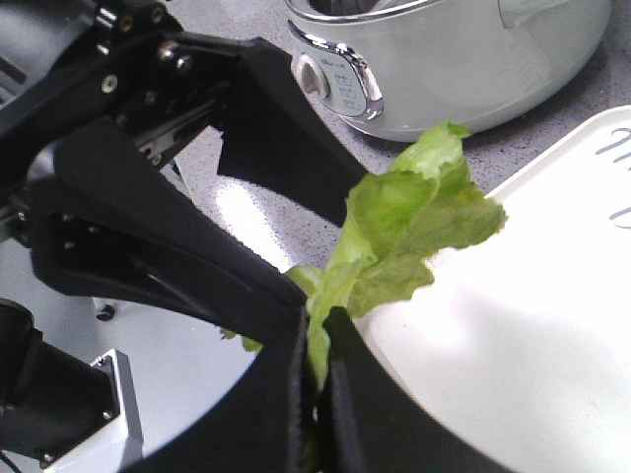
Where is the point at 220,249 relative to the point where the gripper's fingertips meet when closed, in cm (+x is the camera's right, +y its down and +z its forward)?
(-2.4, -2.3, 0.4)

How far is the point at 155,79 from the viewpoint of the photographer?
15.7 cm

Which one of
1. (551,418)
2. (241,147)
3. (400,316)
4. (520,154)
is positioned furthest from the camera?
(520,154)

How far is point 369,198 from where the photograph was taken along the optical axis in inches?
4.90

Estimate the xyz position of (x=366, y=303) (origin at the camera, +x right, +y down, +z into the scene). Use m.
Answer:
(0.015, 0.025, 0.145)

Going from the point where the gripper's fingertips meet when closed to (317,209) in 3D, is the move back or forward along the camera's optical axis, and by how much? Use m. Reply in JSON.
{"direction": "forward", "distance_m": 0.064}

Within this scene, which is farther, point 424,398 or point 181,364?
point 181,364

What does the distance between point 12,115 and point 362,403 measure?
109 millimetres

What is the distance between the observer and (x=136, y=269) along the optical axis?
5.52 inches

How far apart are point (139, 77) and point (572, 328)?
0.856 ft

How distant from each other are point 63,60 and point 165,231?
2.31 inches

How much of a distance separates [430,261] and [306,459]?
26.7 centimetres

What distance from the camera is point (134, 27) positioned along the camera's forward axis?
0.143 meters

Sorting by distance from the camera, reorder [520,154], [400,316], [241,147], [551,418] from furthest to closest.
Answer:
1. [520,154]
2. [400,316]
3. [551,418]
4. [241,147]

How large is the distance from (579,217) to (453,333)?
11.5 centimetres

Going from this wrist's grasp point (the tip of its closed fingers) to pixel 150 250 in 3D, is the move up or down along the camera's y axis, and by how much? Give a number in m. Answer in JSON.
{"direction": "up", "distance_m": 0.022}

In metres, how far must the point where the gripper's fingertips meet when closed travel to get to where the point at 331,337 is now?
0.023

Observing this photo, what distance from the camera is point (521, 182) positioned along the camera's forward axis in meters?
0.349

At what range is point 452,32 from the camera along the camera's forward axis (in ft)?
1.014

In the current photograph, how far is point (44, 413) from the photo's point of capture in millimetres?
437

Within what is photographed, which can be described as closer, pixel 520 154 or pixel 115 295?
pixel 115 295

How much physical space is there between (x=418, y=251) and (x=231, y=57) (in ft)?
0.304

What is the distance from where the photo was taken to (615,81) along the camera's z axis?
0.384 m

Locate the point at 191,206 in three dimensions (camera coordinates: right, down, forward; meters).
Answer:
(-0.032, -0.004, 0.126)

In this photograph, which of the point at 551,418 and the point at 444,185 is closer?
the point at 444,185

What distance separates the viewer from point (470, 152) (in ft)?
1.311

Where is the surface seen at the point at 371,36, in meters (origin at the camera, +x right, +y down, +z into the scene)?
(0.037, -0.123, 0.328)
